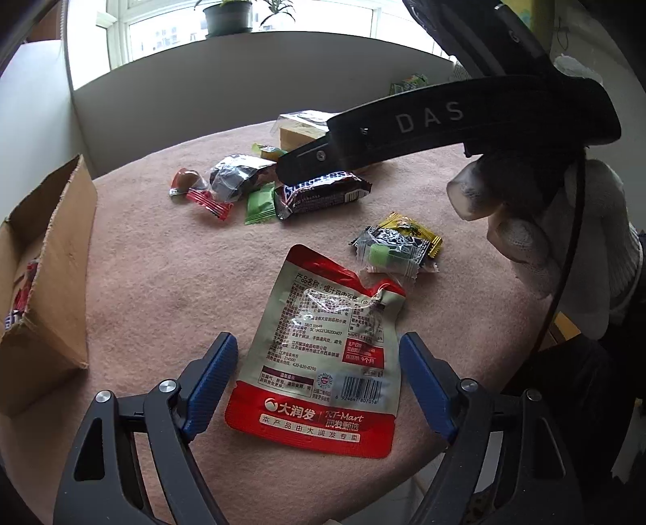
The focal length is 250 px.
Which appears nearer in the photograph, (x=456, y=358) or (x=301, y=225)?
(x=456, y=358)

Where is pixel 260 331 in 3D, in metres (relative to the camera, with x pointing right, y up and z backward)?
(-0.029, -0.031, -0.118)

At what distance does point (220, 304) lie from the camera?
0.134m

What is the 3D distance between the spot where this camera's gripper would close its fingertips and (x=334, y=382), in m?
0.031

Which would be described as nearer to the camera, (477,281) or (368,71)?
(477,281)

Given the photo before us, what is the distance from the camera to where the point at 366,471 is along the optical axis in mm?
82

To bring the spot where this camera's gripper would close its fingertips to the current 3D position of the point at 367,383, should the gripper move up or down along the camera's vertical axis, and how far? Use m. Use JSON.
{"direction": "down", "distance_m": 0.019}

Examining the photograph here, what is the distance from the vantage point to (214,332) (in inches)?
4.82

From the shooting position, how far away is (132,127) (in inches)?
19.04

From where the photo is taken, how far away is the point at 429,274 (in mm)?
153

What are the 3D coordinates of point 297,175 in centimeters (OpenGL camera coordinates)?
(-1.1, 5.0, -12.5)

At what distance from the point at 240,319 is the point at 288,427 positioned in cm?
6.2

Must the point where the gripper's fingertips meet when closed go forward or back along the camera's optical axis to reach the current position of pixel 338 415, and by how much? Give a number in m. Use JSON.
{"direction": "back", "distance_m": 0.032}

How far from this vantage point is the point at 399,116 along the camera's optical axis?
6.5 cm

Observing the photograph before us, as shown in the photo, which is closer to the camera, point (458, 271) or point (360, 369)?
point (360, 369)

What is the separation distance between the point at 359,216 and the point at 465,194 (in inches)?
3.84

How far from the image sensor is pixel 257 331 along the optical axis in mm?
118

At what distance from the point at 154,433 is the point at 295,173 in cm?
13.0

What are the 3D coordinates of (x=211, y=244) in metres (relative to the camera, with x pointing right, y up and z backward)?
(-0.076, 0.017, -0.164)

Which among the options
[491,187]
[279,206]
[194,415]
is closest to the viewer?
[194,415]

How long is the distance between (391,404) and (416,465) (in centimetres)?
3.5

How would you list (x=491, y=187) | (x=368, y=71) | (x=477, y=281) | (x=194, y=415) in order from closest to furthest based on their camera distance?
(x=194, y=415) < (x=491, y=187) < (x=477, y=281) < (x=368, y=71)

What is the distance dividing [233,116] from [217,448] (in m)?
0.812

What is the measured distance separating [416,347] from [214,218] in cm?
17.1

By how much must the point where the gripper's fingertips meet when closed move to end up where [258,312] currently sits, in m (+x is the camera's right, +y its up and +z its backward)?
(-0.033, 0.011, -0.001)

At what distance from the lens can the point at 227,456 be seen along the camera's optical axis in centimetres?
8.3

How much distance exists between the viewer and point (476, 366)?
113mm
